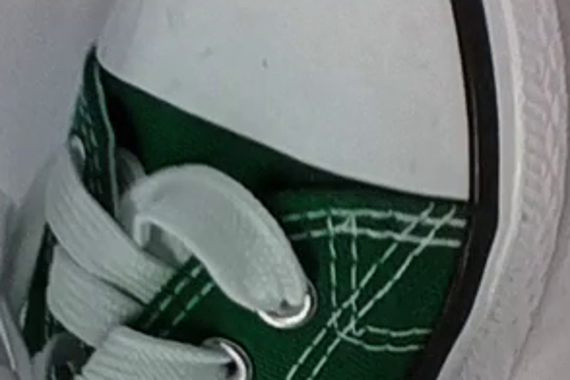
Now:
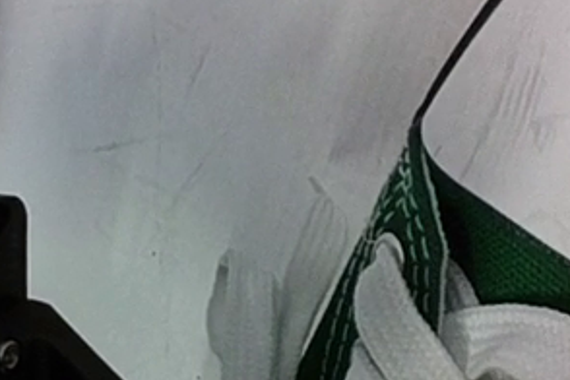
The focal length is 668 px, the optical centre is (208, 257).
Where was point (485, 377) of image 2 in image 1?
[154, 242]
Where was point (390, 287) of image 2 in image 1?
[64, 176]
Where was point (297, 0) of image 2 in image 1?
out of view
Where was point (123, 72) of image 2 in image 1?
out of view
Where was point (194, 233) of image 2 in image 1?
out of view
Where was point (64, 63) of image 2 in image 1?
out of view
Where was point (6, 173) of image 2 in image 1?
out of view
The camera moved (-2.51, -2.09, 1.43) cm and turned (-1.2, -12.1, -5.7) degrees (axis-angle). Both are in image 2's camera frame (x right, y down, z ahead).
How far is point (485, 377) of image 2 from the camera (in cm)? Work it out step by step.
In image 1: (154, 242)
Lens distortion: too large to triangulate
Depth by eye ≈ 8.6 cm
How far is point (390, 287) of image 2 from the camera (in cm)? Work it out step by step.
In image 1: (64, 176)
Lens distortion: small
Corrected for the turn = (64, 176) rotated by (1.2, 12.1, 5.7) degrees = (216, 157)
Disparity in x = 216 - 390 = -174 px
Pixels from centre = 216 - 208 = 8 px
Depth = (focal length * move right - pixels from centre * move ahead) / disparity = (668 * (-2.51) - 8 * 1.43) / (-174) = (-1676.68 - 11.44) / (-174) = -1688.12 / (-174) = 9.7 cm
